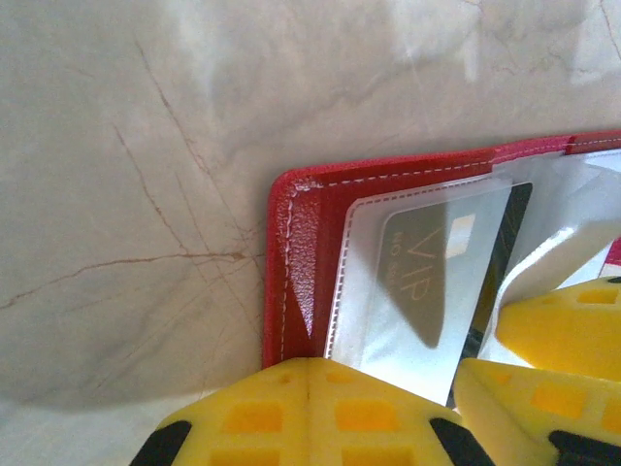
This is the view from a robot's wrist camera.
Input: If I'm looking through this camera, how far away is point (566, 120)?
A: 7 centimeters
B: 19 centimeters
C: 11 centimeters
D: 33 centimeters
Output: C
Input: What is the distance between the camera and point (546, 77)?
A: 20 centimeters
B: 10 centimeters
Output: B
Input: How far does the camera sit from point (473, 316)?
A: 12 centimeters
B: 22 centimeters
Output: A
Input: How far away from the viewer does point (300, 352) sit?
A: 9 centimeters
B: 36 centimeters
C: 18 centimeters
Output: A
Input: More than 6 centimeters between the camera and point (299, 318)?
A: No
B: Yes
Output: B
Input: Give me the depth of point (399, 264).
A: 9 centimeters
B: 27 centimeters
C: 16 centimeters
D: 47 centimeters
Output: A
